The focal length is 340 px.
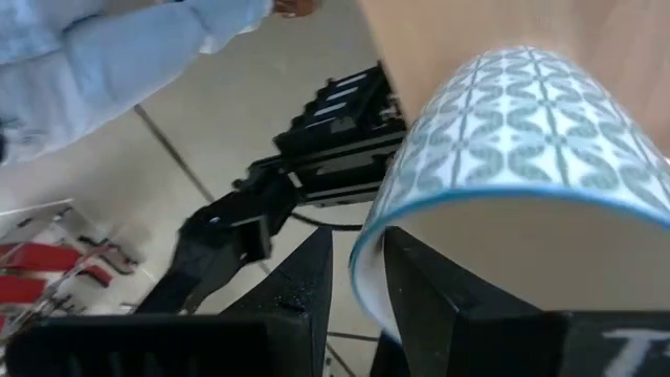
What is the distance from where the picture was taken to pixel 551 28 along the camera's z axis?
135mm

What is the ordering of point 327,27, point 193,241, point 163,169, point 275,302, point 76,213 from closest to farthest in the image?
point 275,302
point 193,241
point 327,27
point 163,169
point 76,213

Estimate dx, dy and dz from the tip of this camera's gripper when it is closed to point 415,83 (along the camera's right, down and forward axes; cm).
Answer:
(3.0, -7.0, 5.7)

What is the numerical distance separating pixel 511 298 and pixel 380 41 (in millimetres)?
131

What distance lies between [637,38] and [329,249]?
14.3 centimetres

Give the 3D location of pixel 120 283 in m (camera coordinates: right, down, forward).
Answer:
(-2.148, 0.957, 3.415)

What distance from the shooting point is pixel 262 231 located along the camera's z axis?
394 mm

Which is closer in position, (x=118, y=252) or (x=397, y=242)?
(x=397, y=242)

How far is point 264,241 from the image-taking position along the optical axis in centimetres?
40.2

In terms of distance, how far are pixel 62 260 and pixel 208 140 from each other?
8.510ft

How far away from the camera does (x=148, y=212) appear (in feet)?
8.767

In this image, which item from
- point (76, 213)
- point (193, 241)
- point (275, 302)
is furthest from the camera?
point (76, 213)

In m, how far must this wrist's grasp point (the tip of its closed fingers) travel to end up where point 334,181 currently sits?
0.330

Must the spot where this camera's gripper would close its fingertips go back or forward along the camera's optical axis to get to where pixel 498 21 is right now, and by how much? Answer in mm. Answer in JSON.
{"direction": "forward", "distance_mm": 30}

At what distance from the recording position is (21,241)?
314.1 cm

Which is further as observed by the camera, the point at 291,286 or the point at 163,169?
the point at 163,169

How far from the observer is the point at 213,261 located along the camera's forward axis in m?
0.350

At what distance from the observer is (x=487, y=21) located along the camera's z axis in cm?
14.0

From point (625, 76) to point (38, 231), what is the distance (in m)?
4.325

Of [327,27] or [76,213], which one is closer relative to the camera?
[327,27]

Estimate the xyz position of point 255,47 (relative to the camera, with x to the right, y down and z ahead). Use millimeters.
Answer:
(-307, -564, 1354)

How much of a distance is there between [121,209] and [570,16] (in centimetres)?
327.3

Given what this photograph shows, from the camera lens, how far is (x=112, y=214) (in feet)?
9.701

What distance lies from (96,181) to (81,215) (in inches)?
33.11

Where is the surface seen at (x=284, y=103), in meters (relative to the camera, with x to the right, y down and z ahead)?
(-0.212, -0.374, 1.483)

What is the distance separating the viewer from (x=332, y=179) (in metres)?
0.439

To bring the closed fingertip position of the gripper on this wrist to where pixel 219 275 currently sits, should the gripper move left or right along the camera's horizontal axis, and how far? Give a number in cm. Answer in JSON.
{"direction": "left", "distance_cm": 13.1}
